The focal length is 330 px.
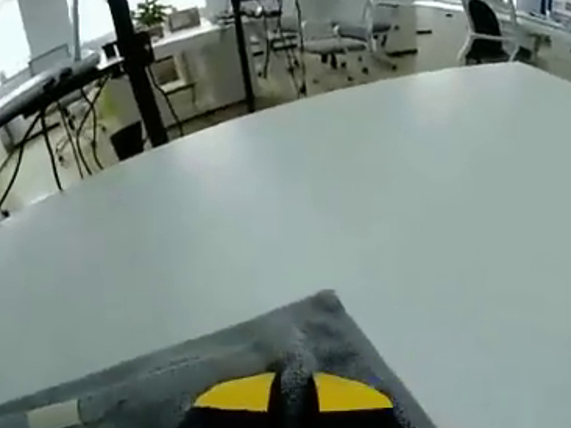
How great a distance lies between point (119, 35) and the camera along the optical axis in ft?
1.433

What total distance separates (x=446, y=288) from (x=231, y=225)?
0.146 metres

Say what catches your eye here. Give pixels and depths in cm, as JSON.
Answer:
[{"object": "towel", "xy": [159, 411], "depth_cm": 12.3}, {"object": "small tag", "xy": [53, 416], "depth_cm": 11.7}]

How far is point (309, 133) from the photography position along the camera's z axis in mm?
330

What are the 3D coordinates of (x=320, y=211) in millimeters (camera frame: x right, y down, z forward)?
(24, -2, 228)

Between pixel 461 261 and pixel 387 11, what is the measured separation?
12.186 ft

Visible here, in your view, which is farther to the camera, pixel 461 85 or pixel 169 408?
pixel 461 85

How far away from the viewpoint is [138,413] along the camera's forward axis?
12.1cm

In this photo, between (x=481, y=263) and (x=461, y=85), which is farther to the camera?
(x=461, y=85)

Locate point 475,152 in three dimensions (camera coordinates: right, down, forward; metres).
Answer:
(0.178, -0.060, 0.271)

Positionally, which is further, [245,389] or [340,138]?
[340,138]

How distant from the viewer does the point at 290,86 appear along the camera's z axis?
2851 mm

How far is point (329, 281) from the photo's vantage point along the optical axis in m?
0.178

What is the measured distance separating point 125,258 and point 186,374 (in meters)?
0.110

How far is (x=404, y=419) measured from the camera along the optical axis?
112 mm

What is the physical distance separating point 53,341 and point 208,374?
114 mm

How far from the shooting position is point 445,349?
13.6cm

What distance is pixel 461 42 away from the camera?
238.1 cm
